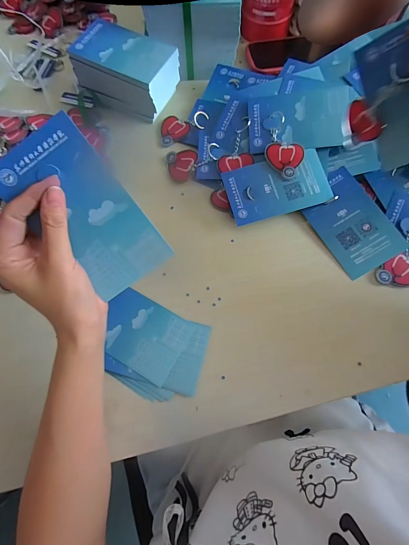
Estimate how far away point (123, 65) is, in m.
0.382
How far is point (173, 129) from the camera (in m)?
0.427
